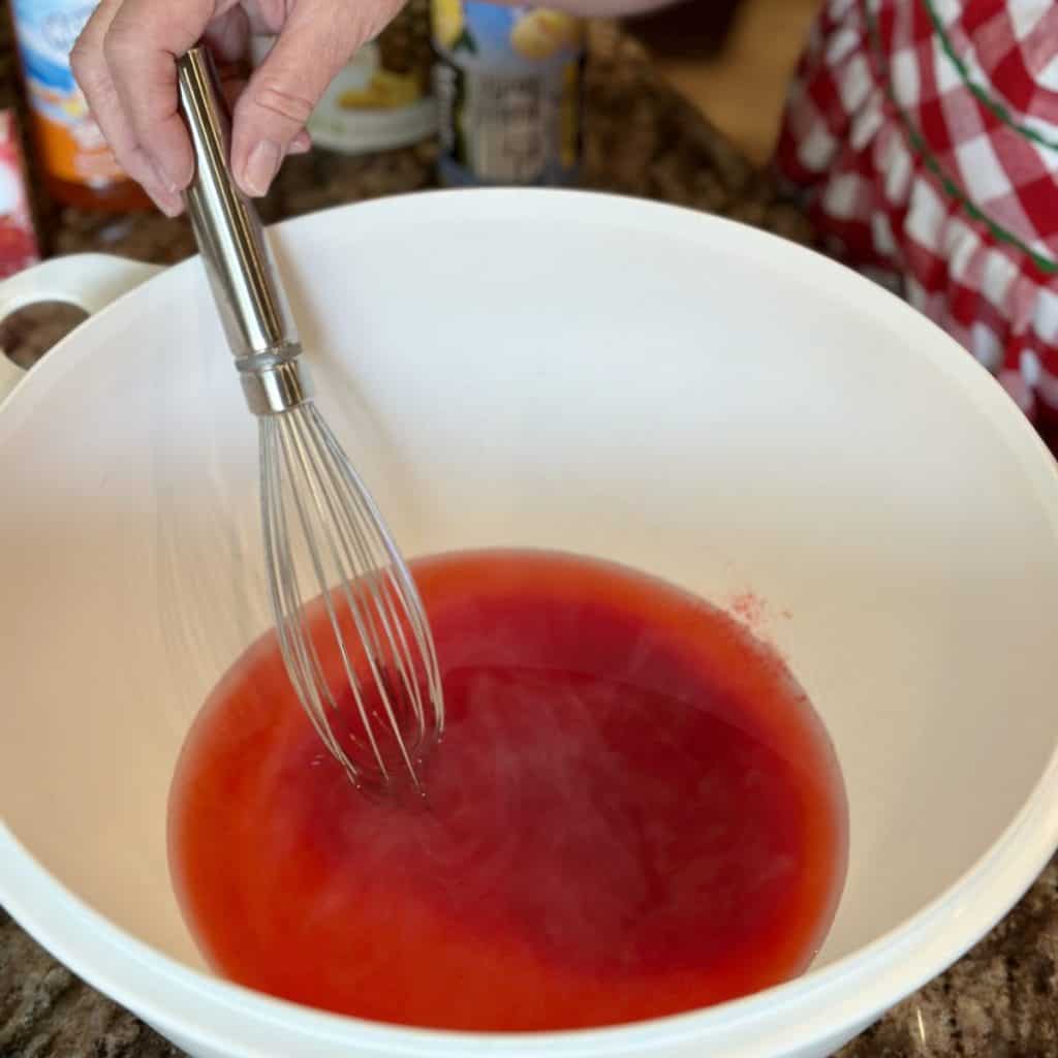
proximity winner the whisk at x=310, y=496 vs the whisk handle at x=237, y=250: whisk handle
the point at x=54, y=91 observed depth (inches): 27.8
depth reading for the point at x=253, y=722 (inches): 25.3
camera depth of the point at x=1040, y=131 (inches): 23.9
